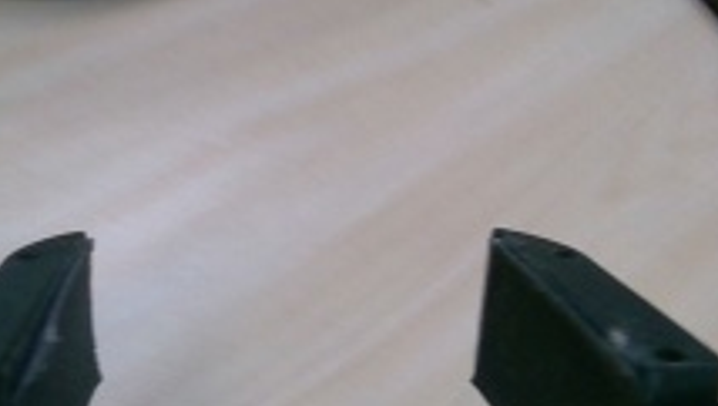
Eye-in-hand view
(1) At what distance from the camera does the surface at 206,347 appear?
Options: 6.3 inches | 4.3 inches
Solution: 6.3 inches
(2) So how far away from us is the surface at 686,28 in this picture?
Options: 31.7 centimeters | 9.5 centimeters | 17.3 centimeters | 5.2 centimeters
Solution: 31.7 centimeters
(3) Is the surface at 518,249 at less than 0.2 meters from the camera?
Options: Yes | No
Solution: Yes
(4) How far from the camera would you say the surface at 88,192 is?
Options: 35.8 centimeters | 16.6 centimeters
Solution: 16.6 centimeters
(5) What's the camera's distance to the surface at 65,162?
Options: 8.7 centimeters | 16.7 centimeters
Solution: 16.7 centimeters
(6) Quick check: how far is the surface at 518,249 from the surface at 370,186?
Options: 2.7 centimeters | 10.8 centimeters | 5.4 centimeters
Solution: 10.8 centimeters
